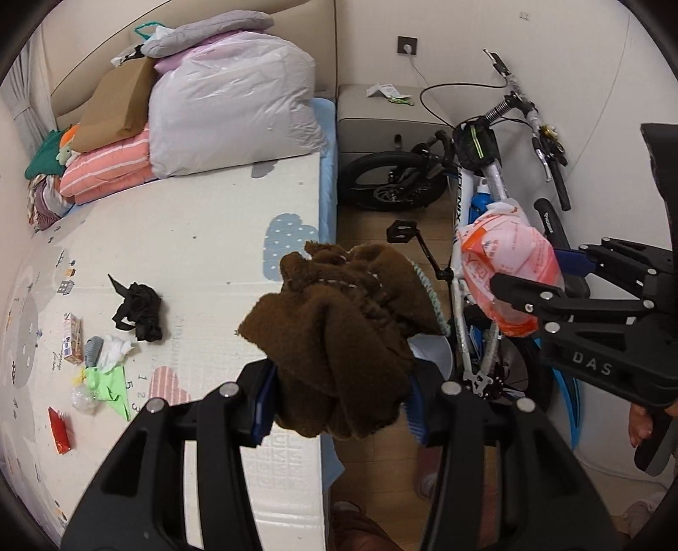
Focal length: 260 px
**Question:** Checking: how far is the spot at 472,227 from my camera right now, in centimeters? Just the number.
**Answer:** 15.3

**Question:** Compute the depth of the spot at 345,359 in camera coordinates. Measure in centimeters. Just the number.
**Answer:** 8.1

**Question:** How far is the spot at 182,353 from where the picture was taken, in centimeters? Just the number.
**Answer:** 38.1

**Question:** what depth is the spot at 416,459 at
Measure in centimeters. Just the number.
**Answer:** 66.5

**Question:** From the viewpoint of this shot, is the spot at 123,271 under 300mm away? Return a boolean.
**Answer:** false

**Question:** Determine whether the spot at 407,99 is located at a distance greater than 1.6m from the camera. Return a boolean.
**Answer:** false

